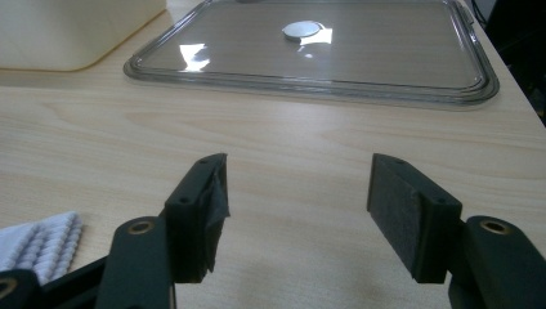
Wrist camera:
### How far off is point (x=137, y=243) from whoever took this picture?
60 mm

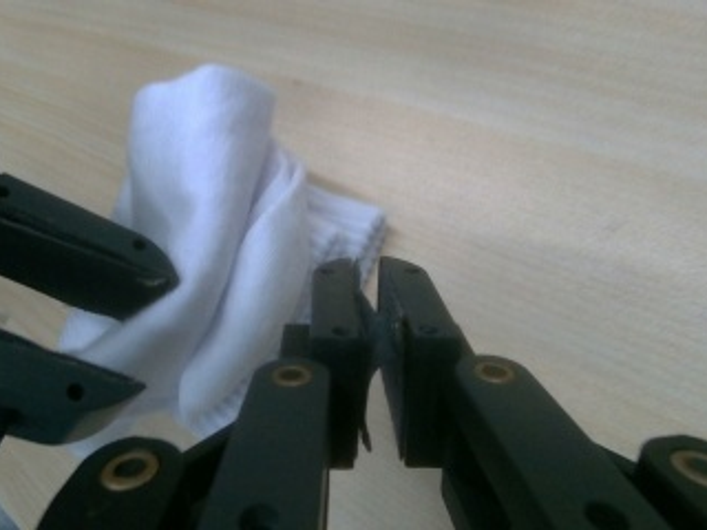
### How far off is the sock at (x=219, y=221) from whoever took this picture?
110 mm

